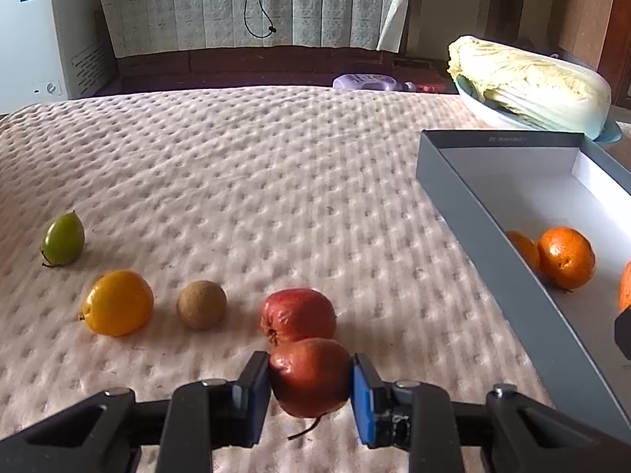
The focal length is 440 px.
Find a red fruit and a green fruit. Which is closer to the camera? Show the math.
Red fruit: pixel (294, 314), depth ≈ 19.7 cm
Green fruit: pixel (62, 248), depth ≈ 24.6 cm
Comparison: 19.7 < 24.6
Closer: red fruit
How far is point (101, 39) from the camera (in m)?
1.635
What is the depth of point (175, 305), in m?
0.235
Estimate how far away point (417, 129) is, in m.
0.414
